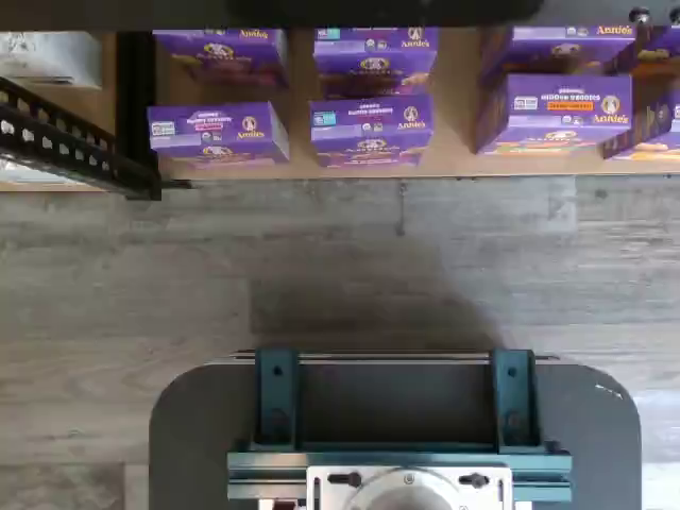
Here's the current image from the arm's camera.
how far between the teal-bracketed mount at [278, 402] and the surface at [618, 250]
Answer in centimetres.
61.3 centimetres

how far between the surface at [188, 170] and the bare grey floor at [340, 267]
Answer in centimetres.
27.1 centimetres

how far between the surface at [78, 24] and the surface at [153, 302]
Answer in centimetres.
73.0 centimetres

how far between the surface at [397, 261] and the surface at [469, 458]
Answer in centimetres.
44.2 centimetres

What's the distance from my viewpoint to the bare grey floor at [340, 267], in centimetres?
100.6 centimetres

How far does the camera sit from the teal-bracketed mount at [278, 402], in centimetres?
64.9 centimetres

